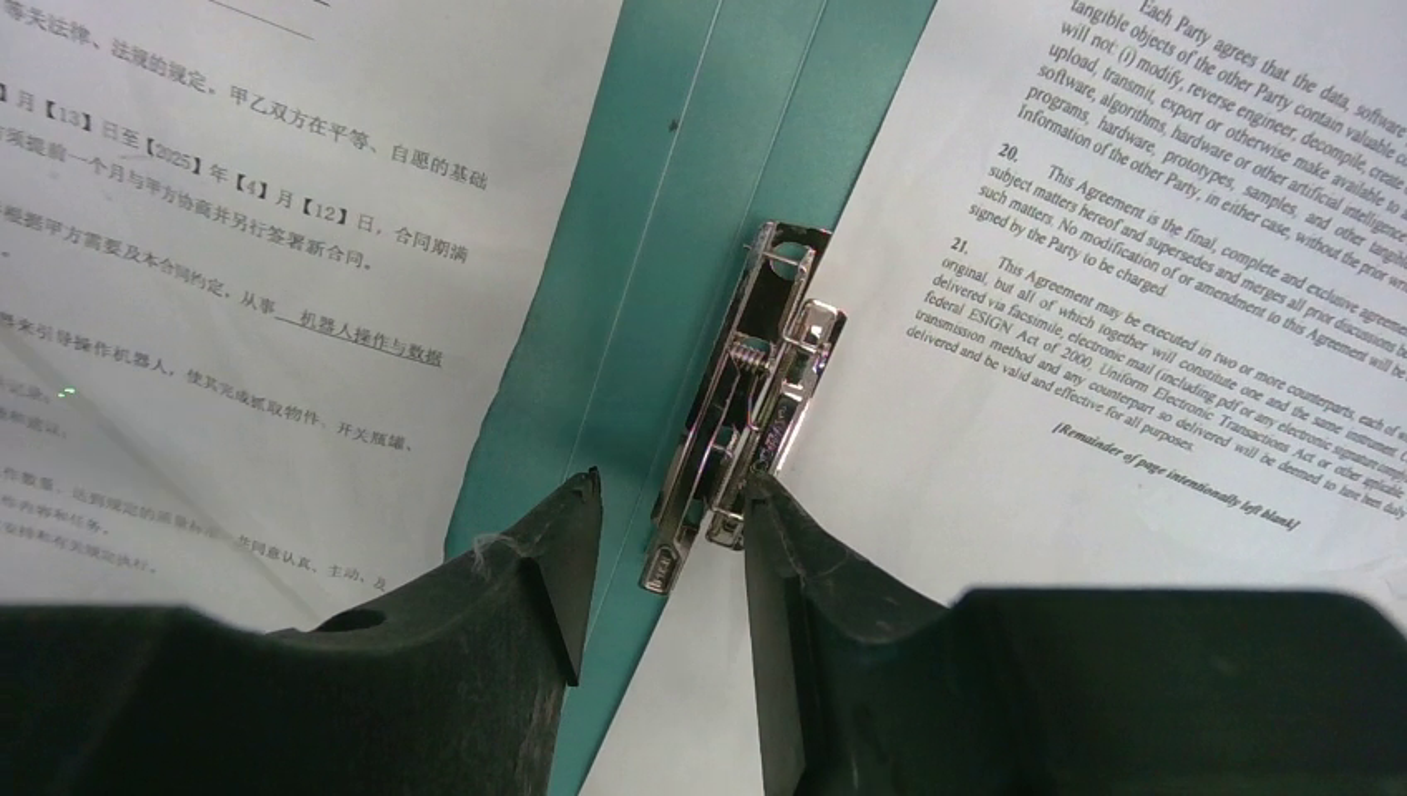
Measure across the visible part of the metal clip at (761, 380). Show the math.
Actual size ≈ 8.3 cm
Endpoints: (704, 536), (817, 229)
Apparent size = √((817 − 704)² + (536 − 229)²) = 327 px
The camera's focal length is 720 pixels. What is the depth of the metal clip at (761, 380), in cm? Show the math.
Depth = focal length × actual size / apparent size = 720 × 8.3 / 327 = 18.3 cm
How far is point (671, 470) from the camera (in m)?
0.180
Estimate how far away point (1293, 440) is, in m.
0.177
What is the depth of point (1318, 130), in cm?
15.2
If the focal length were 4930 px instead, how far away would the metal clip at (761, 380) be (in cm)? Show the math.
Depth = focal length × actual size / apparent size = 4930 × 8.3 / 327 = 125.1 cm
